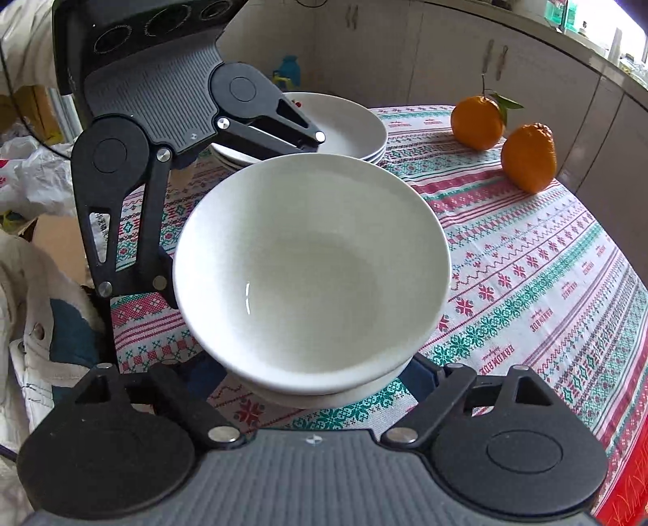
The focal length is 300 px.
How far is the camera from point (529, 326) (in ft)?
0.659

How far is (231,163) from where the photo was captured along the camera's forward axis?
0.789ft

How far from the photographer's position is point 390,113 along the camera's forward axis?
40.8 centimetres

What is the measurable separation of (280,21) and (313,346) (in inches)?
74.64

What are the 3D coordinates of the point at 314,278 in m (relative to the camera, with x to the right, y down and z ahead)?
(0.000, 0.000, 0.140)

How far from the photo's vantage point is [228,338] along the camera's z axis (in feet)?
0.346

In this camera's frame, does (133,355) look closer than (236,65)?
No

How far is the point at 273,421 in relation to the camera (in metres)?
0.159

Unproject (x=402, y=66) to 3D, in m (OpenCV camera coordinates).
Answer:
(0.394, -0.937, 1.058)

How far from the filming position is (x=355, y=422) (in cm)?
16.0

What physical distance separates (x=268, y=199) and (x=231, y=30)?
1758 millimetres

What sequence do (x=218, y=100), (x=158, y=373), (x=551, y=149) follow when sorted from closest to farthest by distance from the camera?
(x=158, y=373), (x=218, y=100), (x=551, y=149)

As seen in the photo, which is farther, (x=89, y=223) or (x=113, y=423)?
(x=89, y=223)

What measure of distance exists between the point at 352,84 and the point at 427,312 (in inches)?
66.78

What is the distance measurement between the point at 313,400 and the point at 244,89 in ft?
0.552

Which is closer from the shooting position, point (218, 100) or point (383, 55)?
point (218, 100)

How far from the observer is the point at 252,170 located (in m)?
0.128

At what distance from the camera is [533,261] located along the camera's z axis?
0.243m

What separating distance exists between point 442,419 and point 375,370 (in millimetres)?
26

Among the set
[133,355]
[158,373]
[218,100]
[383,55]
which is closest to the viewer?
[158,373]

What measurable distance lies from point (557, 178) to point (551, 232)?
725mm

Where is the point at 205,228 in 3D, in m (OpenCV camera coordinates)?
(-0.044, -0.020, 0.117)

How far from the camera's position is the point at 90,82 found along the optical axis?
0.092 m
